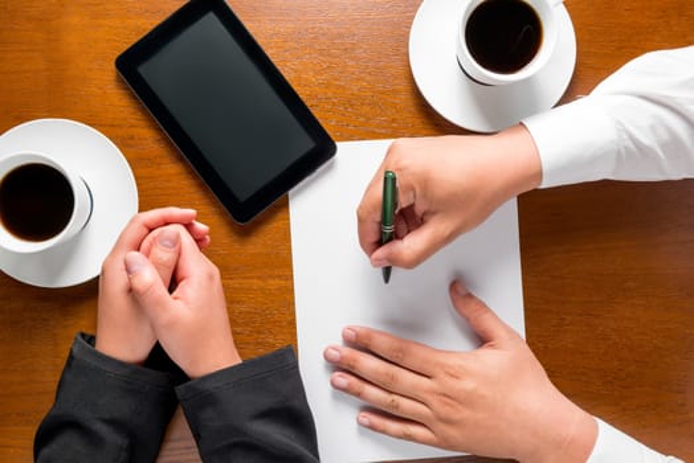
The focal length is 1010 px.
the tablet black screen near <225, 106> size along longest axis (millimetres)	157
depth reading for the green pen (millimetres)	851
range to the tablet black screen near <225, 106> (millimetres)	946
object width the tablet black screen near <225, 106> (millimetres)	87
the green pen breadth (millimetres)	11
